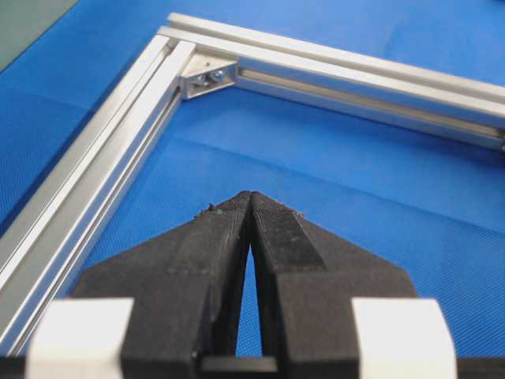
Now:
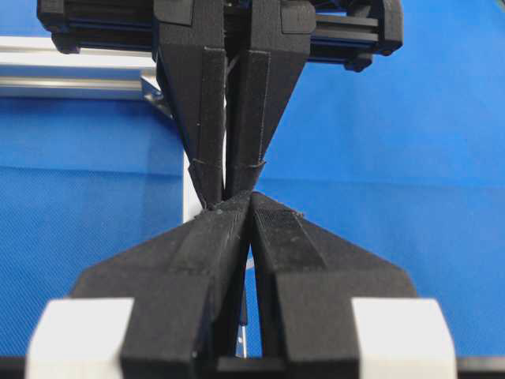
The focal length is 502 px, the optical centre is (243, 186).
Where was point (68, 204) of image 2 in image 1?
[426, 249]
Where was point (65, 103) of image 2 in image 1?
[411, 134]
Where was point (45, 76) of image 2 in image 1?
[401, 104]
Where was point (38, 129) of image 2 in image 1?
[387, 157]
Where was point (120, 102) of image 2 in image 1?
[469, 145]
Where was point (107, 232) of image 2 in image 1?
[471, 293]
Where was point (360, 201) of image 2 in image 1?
out of view
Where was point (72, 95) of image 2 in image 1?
[422, 128]
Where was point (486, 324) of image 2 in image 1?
out of view
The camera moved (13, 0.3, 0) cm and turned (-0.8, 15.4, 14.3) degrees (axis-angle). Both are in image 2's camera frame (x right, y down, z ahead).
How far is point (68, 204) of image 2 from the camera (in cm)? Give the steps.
Match in image 1: (426, 249)
Lens distortion: small
Without the rotation = (426, 249) rotated by (0.8, -15.4, -14.3) degrees = (293, 210)
Parallax in x = 293 - 68 = 225 px
Pixels from centre = 293 - 243 = 50 px
Depth = (focal length * move right - pixels from centre * move ahead) / parallax = (502 * 13 - 50 * 0) / 225 = (6526 - 0) / 225 = 6526 / 225 = 29.0 cm
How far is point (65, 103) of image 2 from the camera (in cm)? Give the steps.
Match in image 1: (411, 134)
Lens distortion: small
Without the rotation = (411, 134) rotated by (0.8, -15.4, -14.3) degrees = (254, 108)
Parallax in x = 254 - 65 = 189 px
Pixels from centre = 254 - 243 = 11 px
Depth = (focal length * move right - pixels from centre * move ahead) / parallax = (502 * 13 - 11 * 0) / 189 = (6526 - 0) / 189 = 6526 / 189 = 34.5 cm
